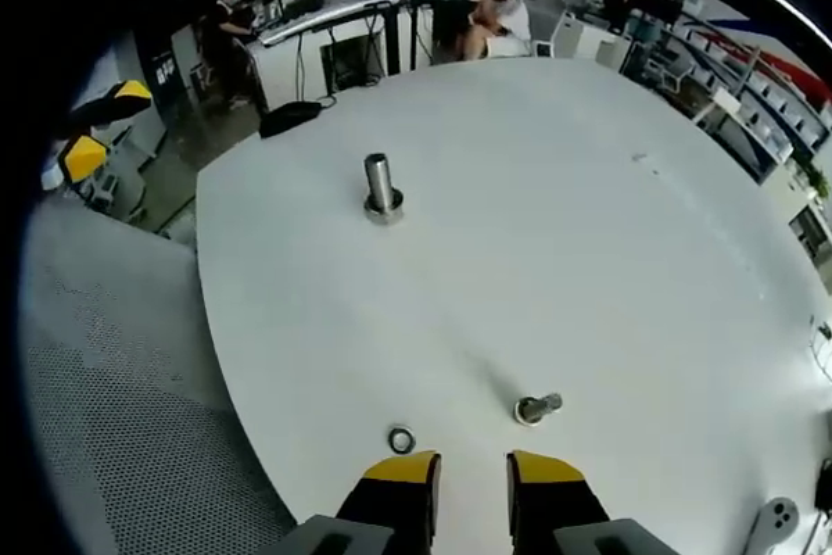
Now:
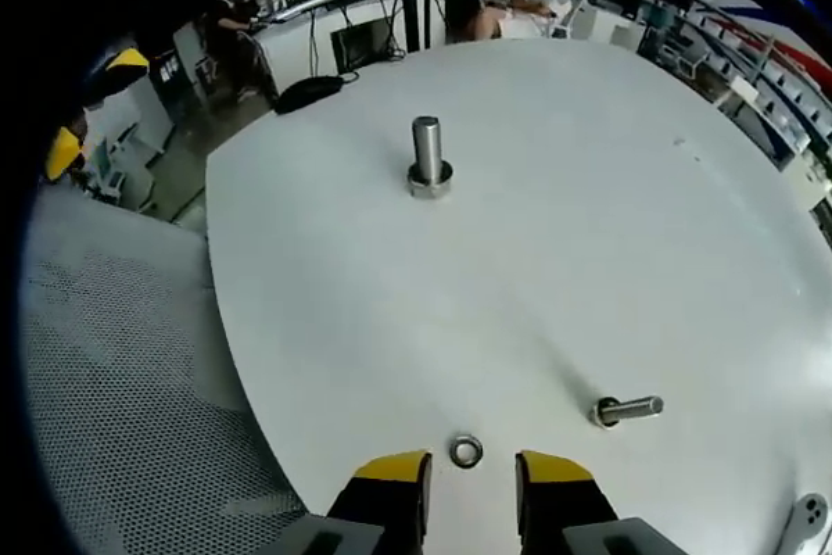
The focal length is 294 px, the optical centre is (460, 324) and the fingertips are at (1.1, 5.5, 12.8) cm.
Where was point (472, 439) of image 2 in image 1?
[407, 429]
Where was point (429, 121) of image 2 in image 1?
[378, 158]
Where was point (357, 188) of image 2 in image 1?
[324, 213]
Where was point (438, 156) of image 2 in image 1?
[389, 187]
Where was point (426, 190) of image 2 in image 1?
[380, 217]
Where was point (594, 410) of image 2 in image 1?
[515, 408]
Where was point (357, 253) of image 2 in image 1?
[321, 272]
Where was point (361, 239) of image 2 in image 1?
[325, 260]
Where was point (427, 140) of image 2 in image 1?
[378, 175]
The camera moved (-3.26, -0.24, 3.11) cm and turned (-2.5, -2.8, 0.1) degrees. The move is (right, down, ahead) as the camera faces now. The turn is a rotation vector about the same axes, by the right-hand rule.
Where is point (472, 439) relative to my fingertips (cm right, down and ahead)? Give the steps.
In image 1: (407, 429)
Lens distortion: too large to triangulate
Depth ~ 15.8 cm
Right of the camera ~ 0.7 cm
Down from the camera ~ 6.6 cm
Offset = (right, down, depth) - fingertips = (0.7, 6.6, 15.8) - (1.1, 5.5, 12.8) = (-0.4, 1.1, 3.0) cm
Between the fingers? no
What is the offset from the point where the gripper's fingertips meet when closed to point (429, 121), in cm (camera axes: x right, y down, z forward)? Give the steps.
In image 1: (378, 158)
Lens distortion: too large to triangulate
Depth ~ 16.0 cm
Right of the camera ~ -2.1 cm
Down from the camera ~ -13.4 cm
Offset = (right, down, depth) - fingertips = (-2.1, -13.4, 16.0) - (1.1, 5.5, 12.8) = (-3.2, -18.9, 3.2) cm
Between the fingers? no
